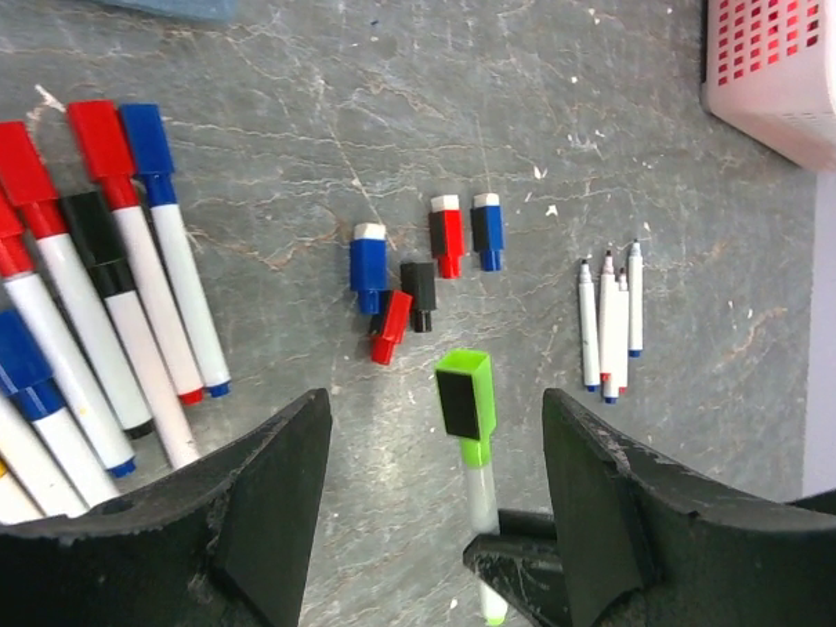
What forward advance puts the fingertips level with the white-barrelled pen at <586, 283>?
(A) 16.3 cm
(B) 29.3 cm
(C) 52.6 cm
A

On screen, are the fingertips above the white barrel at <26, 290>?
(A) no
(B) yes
A

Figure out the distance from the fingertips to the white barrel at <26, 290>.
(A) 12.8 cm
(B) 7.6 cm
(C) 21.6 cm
A

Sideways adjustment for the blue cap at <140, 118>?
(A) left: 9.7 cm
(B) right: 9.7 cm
A

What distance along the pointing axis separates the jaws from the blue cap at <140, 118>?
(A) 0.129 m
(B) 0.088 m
B

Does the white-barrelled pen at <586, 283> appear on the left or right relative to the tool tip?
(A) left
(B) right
B

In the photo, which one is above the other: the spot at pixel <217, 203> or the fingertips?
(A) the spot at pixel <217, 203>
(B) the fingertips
A

